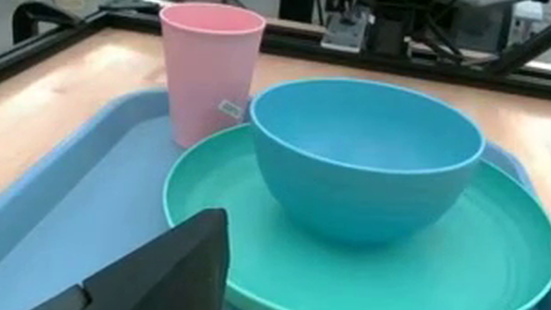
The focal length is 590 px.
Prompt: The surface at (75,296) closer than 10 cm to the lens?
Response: yes

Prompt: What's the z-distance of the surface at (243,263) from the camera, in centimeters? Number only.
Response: 38.2

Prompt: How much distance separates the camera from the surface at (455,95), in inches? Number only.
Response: 28.2

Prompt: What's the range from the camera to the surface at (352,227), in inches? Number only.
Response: 14.6

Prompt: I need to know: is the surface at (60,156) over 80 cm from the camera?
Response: no

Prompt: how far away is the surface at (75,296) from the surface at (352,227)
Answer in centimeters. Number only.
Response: 30.8

